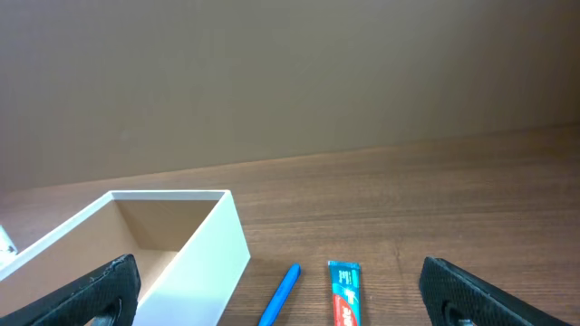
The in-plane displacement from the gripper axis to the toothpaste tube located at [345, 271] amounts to 6 cm to the right and 17 cm down.
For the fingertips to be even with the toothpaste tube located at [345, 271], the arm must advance 17 cm.
